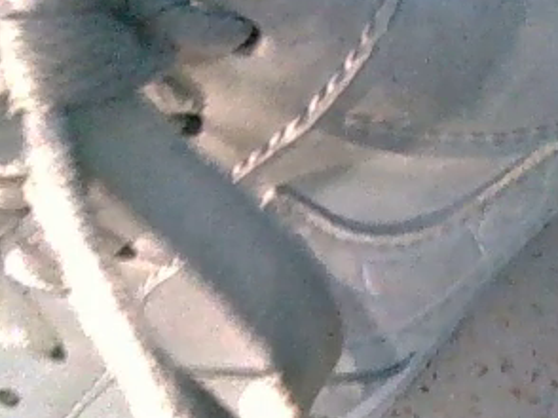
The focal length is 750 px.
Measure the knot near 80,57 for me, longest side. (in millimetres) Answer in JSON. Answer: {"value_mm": 14}
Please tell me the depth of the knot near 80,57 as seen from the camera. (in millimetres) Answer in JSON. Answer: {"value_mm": 63}
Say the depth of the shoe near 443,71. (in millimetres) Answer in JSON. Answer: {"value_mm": 76}
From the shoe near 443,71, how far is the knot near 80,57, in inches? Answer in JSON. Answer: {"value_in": 1.4}
